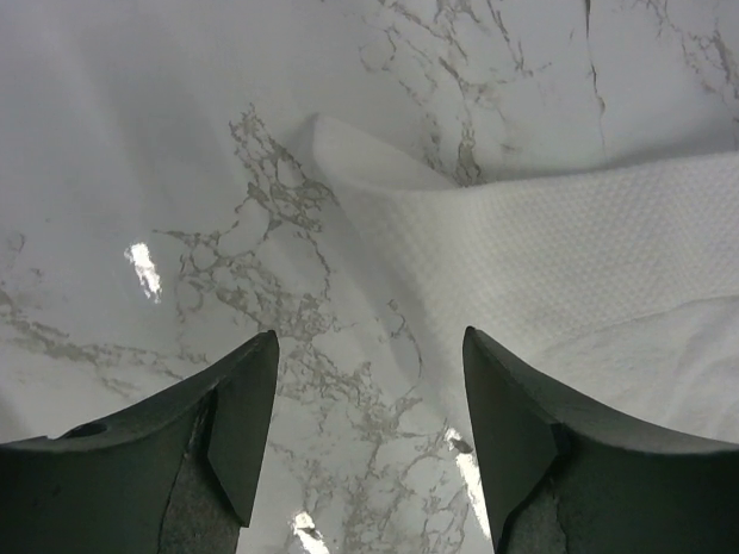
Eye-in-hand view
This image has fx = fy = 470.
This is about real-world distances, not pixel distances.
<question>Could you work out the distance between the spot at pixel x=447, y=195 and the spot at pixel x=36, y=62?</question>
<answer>14.4 centimeters.</answer>
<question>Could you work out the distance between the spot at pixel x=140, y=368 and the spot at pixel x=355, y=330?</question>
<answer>8.7 centimeters.</answer>
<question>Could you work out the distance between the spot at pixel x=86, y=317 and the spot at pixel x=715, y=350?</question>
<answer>29.9 centimeters.</answer>
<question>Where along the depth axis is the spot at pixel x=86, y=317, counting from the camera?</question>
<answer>16.8 centimeters.</answer>
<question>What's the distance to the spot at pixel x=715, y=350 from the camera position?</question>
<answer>24.6 centimeters.</answer>
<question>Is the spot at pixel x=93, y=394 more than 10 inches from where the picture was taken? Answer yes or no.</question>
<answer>No.</answer>
